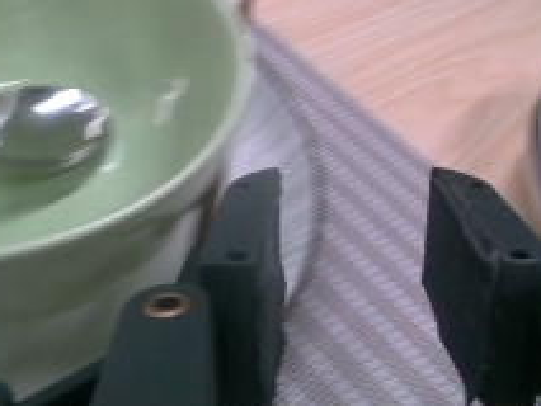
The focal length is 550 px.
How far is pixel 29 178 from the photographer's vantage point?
176 millimetres

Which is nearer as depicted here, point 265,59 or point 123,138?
point 123,138

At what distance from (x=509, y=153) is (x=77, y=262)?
20.6 cm

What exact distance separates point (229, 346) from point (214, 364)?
1.3 cm

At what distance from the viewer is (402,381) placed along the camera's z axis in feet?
0.562

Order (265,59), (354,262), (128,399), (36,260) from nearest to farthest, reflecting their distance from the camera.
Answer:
(128,399) < (36,260) < (354,262) < (265,59)

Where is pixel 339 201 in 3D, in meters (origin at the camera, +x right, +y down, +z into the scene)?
(0.027, -0.001, 0.211)

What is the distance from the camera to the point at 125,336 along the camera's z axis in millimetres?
66

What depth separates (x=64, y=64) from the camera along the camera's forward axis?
0.189 m

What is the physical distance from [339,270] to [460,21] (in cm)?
20.0

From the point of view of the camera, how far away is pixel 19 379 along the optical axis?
5.79 inches

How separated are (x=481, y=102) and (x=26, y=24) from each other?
0.674ft

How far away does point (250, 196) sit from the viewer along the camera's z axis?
0.304ft

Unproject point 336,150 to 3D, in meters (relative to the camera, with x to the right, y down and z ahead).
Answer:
(0.028, -0.022, 0.228)

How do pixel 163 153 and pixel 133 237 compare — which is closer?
pixel 133 237

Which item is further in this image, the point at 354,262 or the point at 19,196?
the point at 354,262

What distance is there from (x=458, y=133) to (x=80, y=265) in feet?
0.634

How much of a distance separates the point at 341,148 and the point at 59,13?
0.383 feet

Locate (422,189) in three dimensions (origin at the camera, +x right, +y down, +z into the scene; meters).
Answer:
(0.063, -0.006, 0.224)

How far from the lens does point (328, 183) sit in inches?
8.49

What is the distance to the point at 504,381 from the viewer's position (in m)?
0.078

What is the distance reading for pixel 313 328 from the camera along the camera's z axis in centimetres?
17.7

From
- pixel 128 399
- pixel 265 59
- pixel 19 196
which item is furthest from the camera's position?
pixel 265 59
